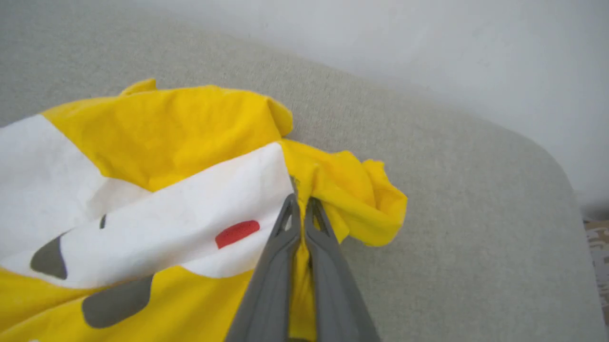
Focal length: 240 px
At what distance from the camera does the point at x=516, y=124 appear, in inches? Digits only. 15.0
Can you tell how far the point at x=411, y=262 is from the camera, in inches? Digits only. 7.2
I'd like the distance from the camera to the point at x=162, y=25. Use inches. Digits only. 9.4
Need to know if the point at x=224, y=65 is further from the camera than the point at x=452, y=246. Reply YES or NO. YES.
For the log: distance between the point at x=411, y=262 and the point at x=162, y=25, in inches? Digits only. 12.9
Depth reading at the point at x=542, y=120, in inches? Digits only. 14.2
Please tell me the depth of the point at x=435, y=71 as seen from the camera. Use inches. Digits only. 13.3
